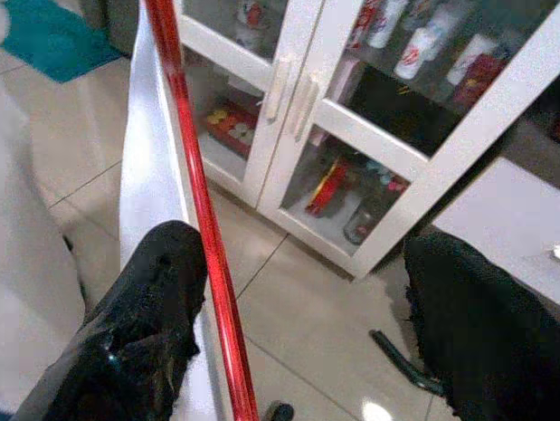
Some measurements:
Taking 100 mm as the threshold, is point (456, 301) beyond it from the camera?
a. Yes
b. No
b.
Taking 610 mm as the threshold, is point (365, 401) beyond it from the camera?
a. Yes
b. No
a.
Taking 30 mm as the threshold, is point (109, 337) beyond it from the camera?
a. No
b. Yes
b.
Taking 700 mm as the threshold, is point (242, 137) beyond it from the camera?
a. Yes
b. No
a.
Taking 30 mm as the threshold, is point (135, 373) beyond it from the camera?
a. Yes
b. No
a.
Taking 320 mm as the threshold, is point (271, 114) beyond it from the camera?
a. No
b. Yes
b.
